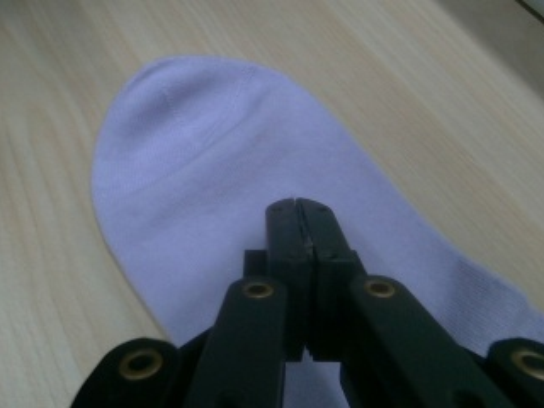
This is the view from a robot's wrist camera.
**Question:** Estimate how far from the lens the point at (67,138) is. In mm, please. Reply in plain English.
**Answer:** The point at (67,138) is at a depth of 130 mm.

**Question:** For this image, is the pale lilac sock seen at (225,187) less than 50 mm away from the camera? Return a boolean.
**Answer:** false

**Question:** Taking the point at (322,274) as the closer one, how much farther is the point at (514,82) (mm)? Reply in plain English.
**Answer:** The point at (514,82) is farther from the camera than the point at (322,274) by 74 mm.

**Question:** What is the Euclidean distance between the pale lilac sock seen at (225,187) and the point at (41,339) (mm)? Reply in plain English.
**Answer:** Taking depth into account, the pale lilac sock seen at (225,187) and the point at (41,339) are 71 mm apart.

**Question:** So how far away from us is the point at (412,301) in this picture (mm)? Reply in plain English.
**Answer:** The camera is separated from the point at (412,301) by 65 mm.

